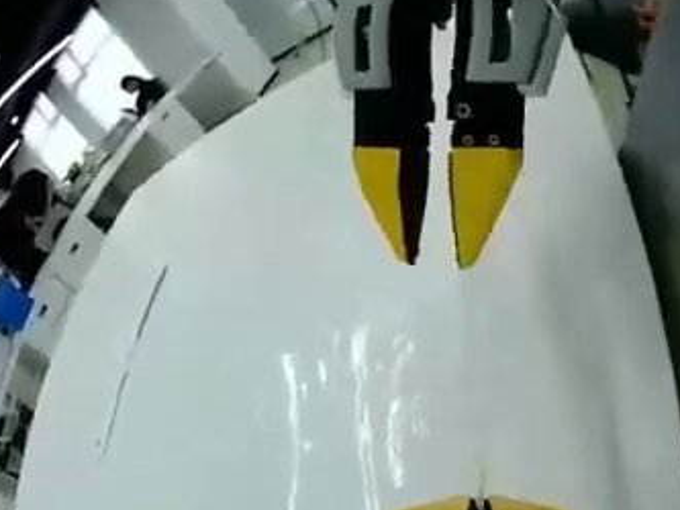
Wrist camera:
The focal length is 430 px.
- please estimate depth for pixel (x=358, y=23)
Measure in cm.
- About 14.9 cm
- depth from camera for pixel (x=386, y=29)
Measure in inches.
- About 5.6 in
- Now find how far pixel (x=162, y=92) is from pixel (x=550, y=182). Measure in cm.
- About 480.9 cm
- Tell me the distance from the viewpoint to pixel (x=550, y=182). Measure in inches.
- About 10.6 in
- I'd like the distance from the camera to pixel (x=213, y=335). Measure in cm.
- About 41.1 cm
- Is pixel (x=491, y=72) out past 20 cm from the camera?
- No
